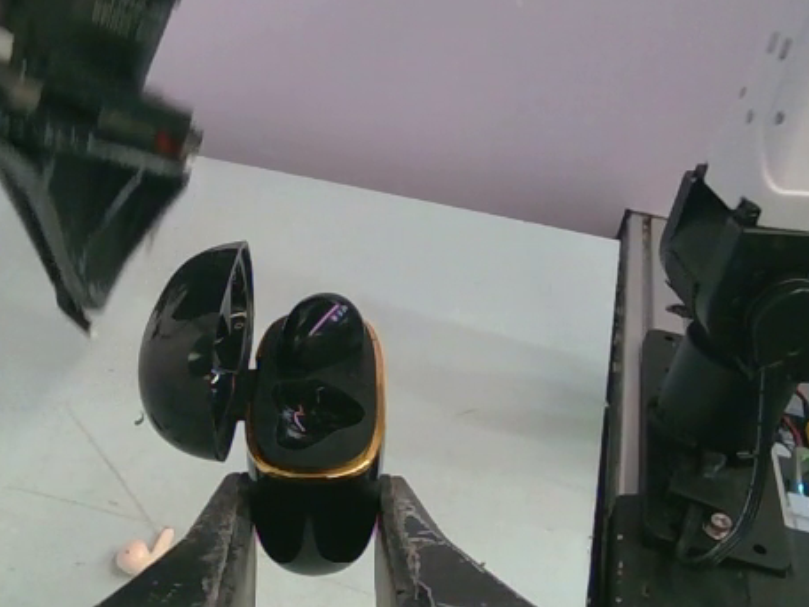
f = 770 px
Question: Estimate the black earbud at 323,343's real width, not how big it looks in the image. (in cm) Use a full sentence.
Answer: For the black earbud at 323,343, the width is 1.6 centimetres.

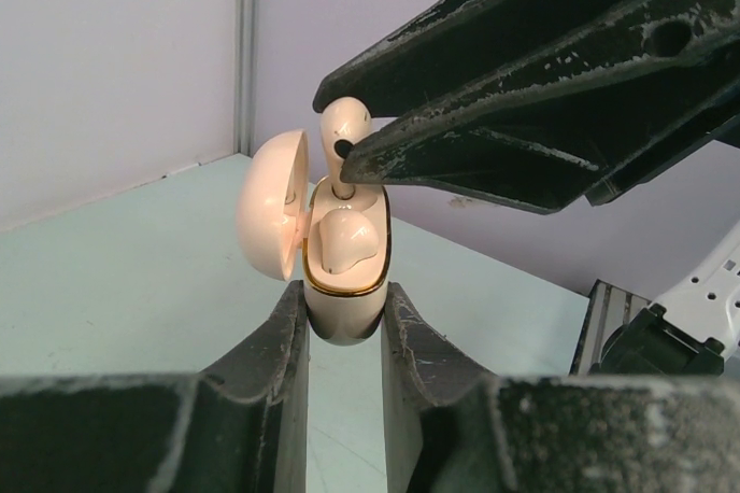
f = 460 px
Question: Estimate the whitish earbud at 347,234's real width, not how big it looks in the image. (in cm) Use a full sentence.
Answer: For the whitish earbud at 347,234, the width is 1.5 centimetres.

